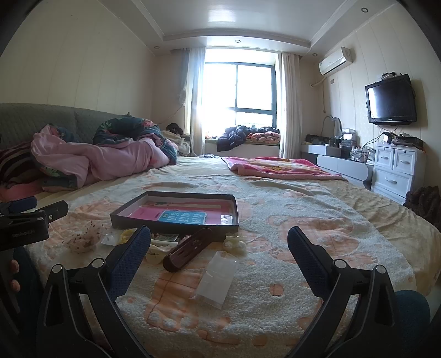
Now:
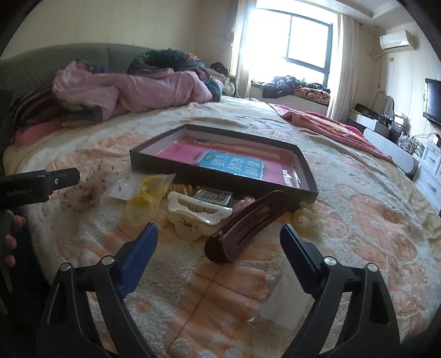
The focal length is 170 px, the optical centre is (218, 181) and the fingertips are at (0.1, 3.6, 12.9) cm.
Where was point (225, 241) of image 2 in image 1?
[171, 256]
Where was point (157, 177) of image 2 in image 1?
[131, 230]
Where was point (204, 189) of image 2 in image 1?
[161, 234]
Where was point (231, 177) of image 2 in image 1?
[180, 226]
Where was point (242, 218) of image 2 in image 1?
[183, 245]
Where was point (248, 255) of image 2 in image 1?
[190, 266]
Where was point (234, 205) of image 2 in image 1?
[180, 241]
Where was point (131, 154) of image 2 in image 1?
[111, 216]
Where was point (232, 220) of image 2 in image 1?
[177, 247]
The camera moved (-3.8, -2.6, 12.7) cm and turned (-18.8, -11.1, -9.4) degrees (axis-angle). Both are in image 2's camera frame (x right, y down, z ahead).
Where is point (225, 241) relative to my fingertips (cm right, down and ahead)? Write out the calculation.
Match in image 1: (171, 256)
Lens distortion: too large to triangulate
Depth by eye ~ 13.7 cm
Right of the camera ~ 0.6 cm
Down from the camera ~ 5.1 cm
From the fingertips = (right, down, depth) - fingertips = (0.6, 5.1, 13.7) - (0.1, 3.6, 12.9) = (0.5, 1.5, 0.8) cm
If I closed now, would that point be between the fingertips? maybe
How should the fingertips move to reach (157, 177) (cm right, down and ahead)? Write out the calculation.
Match in image 1: (131, 230)
Lens distortion: too large to triangulate
Depth by eye ~ 20.8 cm
Right of the camera ~ -7.9 cm
Down from the camera ~ -0.5 cm
From the fingertips = (right, down, depth) - fingertips = (-7.9, -0.5, 20.8) - (0.1, 3.6, 12.9) = (-8.0, -4.1, 7.9) cm
If I closed now, would that point be between the fingertips? no
